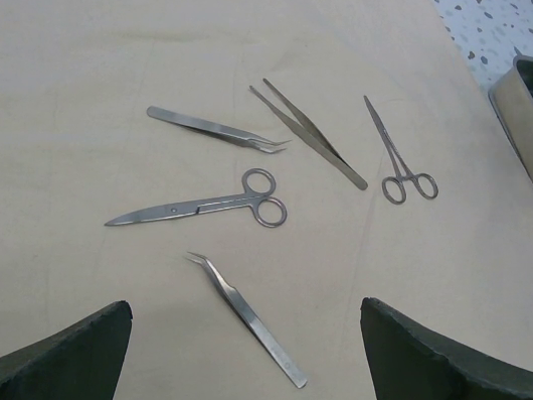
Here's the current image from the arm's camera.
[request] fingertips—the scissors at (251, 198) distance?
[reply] 17.2 cm, roughly.
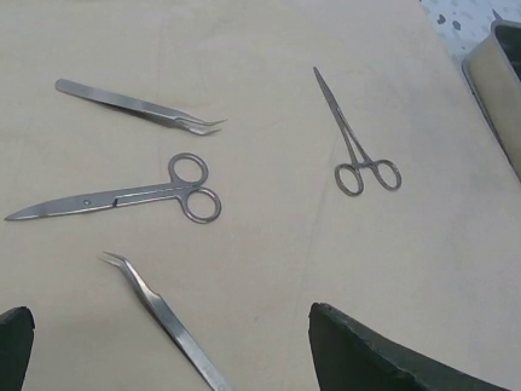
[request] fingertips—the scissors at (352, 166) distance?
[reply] 27.4 cm, roughly.
